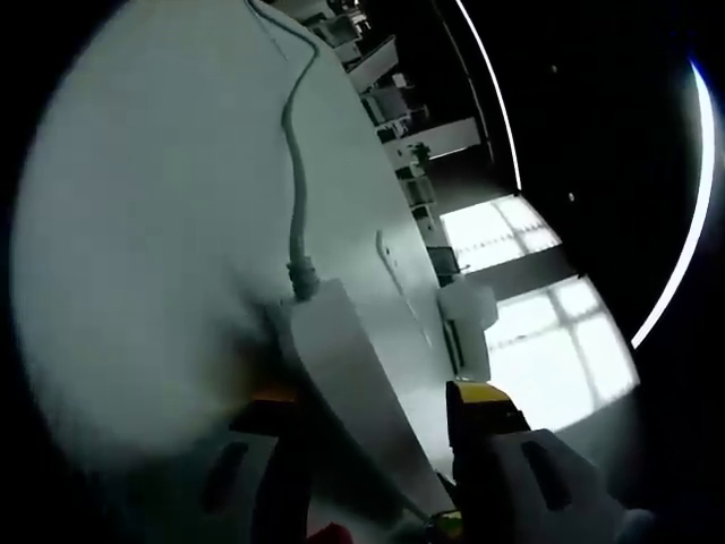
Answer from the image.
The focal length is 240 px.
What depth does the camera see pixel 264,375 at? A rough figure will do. 10cm
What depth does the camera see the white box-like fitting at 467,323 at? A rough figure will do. 88cm
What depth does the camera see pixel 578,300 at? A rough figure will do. 221cm
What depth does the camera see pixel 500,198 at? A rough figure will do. 419cm
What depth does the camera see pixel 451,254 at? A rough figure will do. 271cm
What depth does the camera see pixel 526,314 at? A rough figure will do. 250cm
